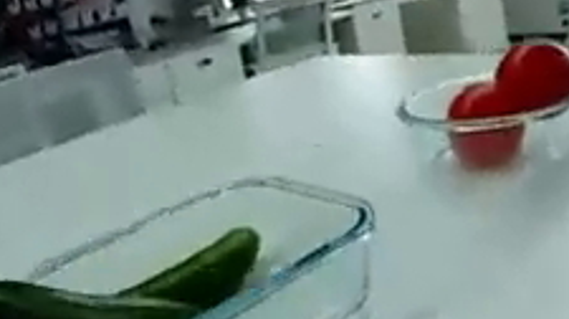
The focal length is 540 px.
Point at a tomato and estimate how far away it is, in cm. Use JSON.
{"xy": [537, 74], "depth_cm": 40.2}
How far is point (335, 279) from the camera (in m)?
0.286
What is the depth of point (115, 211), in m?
0.530
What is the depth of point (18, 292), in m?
0.165
